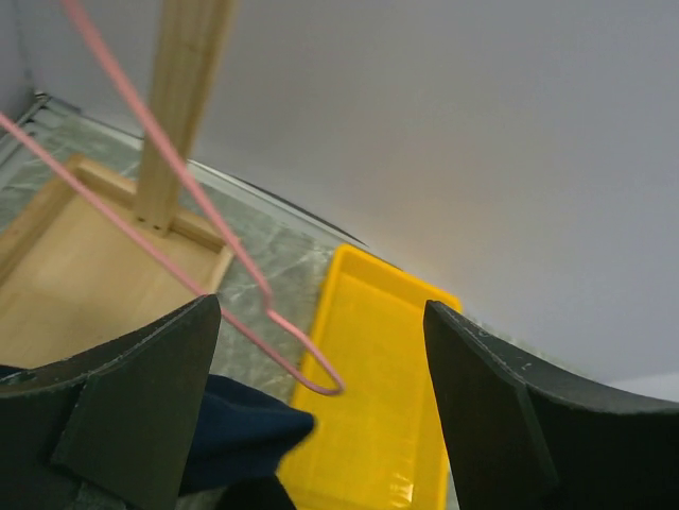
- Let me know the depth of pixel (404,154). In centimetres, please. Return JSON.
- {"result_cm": 54.3}
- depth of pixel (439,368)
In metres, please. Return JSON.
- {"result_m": 0.128}
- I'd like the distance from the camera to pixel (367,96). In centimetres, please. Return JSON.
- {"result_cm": 48.5}
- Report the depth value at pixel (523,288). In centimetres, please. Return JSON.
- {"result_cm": 71.2}
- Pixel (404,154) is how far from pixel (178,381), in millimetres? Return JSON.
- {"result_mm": 482}
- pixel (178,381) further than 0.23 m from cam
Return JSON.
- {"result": false}
